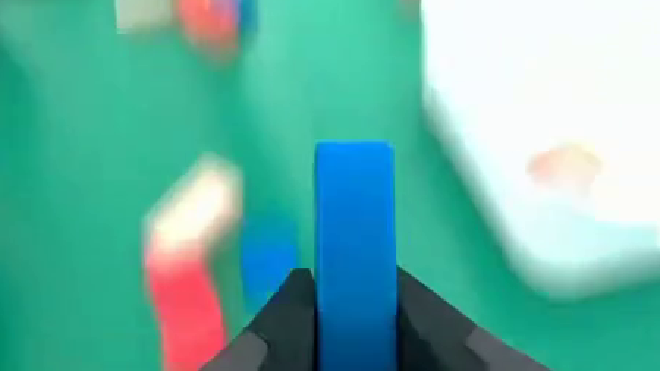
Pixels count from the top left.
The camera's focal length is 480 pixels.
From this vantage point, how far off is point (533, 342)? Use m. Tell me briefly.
From the lens, point (533, 342) is about 0.235 m away.
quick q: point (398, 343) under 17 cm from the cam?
Yes.
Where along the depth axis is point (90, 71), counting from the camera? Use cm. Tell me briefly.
Point (90, 71) is at a depth of 38.5 cm.
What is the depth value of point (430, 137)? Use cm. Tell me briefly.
Measured from the camera, point (430, 137) is 32.5 cm away.
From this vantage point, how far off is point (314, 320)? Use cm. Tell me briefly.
Point (314, 320) sits 8.2 cm from the camera.
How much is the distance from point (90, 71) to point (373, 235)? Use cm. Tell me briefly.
The Euclidean distance from point (90, 71) to point (373, 235) measures 37.3 cm.
